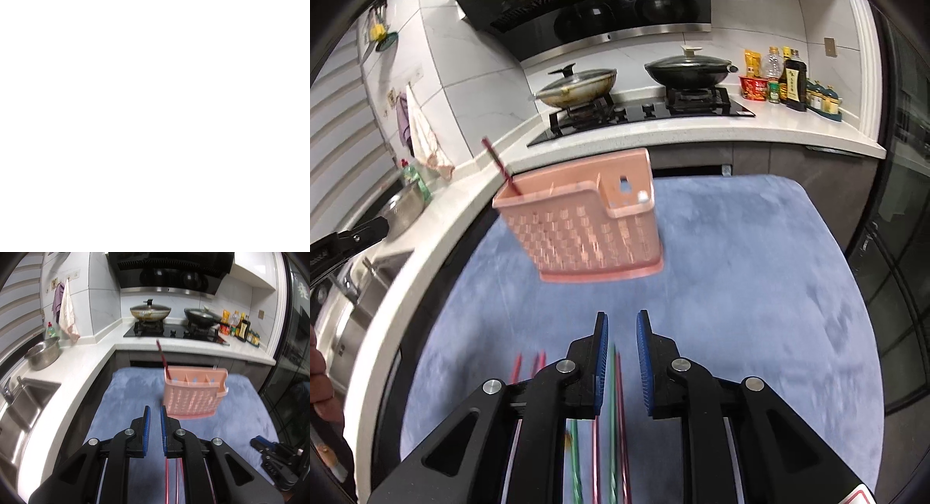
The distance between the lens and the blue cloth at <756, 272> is two hundred seventy-eight millimetres.
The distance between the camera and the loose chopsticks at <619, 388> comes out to two hundred twenty-four millimetres.
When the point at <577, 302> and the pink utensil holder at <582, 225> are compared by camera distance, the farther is the point at <577, 302>.
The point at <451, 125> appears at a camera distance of five hundred fifty-nine millimetres.
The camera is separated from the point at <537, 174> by two hundred eighty-four millimetres.
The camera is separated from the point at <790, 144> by five hundred millimetres.
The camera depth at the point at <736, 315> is two hundred forty-eight millimetres.
